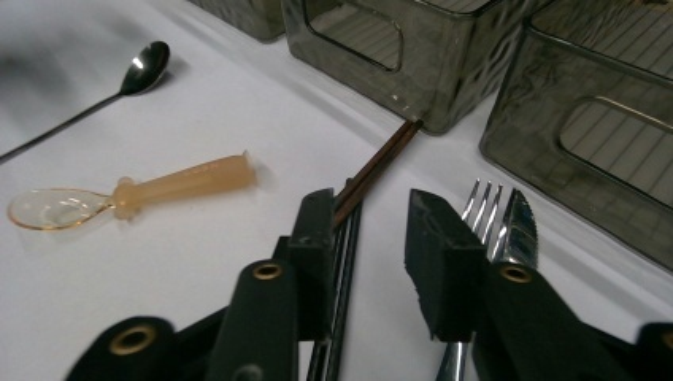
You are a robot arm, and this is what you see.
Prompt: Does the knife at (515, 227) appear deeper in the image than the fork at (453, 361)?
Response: Yep.

